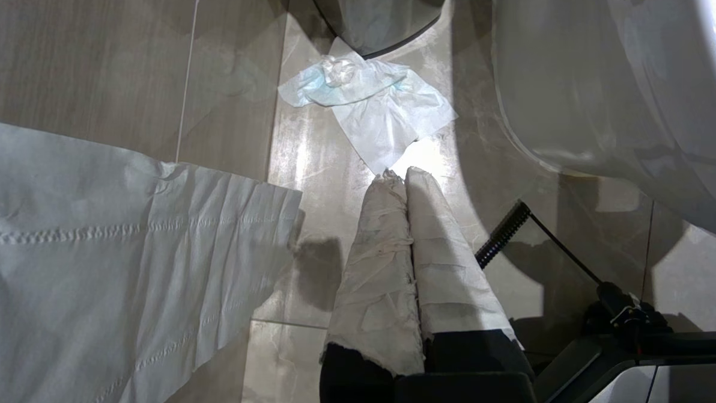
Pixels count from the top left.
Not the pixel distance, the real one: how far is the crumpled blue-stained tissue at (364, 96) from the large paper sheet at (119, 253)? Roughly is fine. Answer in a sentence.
A straight line from the crumpled blue-stained tissue at (364, 96) to the large paper sheet at (119, 253) would be 53 cm long.
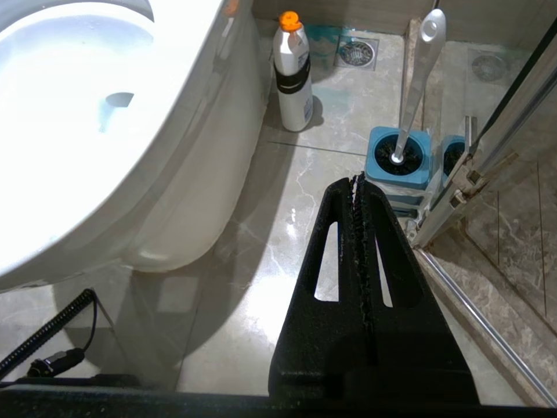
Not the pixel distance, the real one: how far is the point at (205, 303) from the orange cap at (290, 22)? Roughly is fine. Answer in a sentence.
A straight line from the point at (205, 303) to the orange cap at (290, 22) would be 52 cm long.
